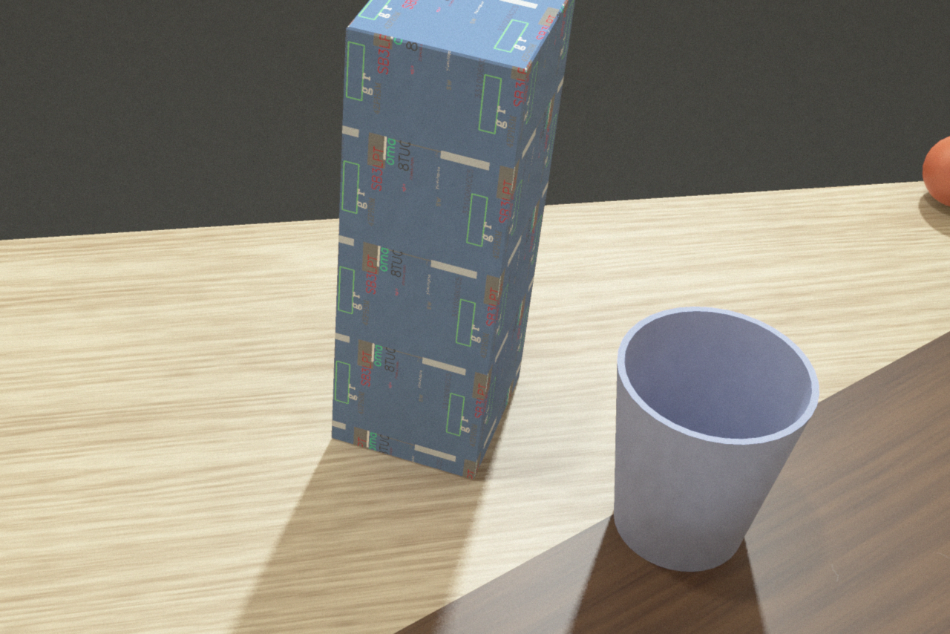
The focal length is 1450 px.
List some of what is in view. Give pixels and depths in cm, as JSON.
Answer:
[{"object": "cup", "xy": [709, 392], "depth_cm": 64.1}]

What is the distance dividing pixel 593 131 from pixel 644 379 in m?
1.885

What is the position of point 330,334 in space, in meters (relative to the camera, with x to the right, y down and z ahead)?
(-0.072, 0.009, 0.725)

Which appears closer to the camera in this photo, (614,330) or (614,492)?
(614,492)

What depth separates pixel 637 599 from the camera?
0.612m

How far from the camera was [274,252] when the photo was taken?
77.2cm

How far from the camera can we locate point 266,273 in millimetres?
758

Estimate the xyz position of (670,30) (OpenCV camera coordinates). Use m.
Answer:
(0.375, -0.550, 2.775)

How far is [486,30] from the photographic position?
0.539m

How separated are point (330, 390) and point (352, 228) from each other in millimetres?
129

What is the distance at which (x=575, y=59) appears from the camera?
2.658 meters

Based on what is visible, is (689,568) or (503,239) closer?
(503,239)

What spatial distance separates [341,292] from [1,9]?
221.9 cm

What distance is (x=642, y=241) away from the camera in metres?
0.809

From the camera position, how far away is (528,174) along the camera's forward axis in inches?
22.90

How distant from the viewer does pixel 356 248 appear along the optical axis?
595 millimetres

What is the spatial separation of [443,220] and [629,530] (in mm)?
163
